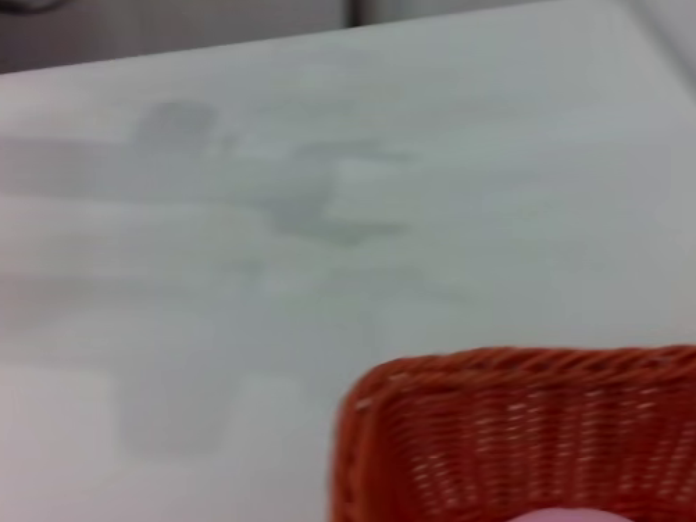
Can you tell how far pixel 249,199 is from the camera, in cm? I'd say 66 cm.
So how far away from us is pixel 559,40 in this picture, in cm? Roughly 78 cm from the viewpoint.
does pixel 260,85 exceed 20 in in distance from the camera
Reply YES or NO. YES
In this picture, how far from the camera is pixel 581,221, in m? Somewhere near 0.61 m.
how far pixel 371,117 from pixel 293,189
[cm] I'd say 11 cm.
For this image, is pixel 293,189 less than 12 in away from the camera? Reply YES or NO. NO
